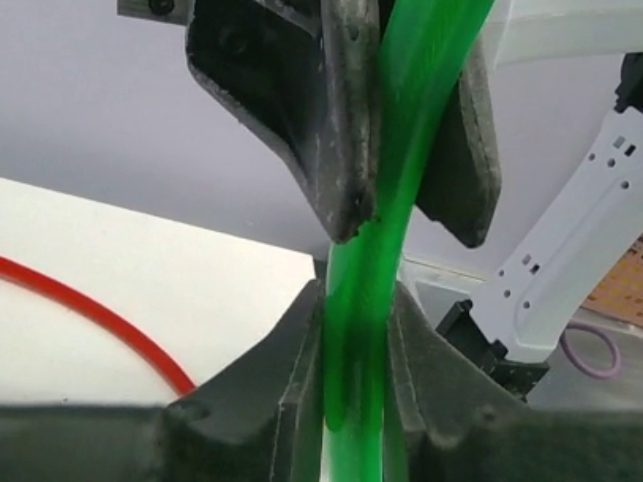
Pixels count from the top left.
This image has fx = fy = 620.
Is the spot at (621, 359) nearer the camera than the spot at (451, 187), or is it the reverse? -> spot at (451, 187)
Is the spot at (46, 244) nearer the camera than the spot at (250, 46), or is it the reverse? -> spot at (250, 46)
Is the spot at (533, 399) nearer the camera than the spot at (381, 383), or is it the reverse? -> spot at (381, 383)
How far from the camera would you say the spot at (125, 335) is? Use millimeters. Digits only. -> 528
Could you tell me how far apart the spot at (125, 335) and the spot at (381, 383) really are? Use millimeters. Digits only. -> 445
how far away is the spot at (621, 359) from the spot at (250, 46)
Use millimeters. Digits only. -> 832
